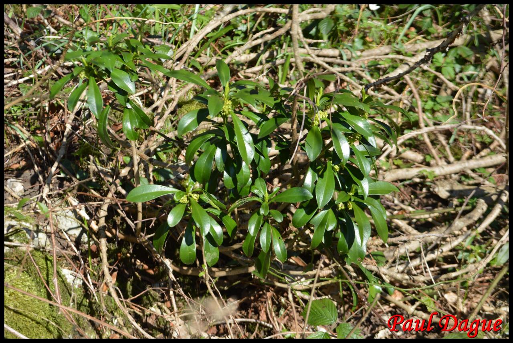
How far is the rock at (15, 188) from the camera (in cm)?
277.2
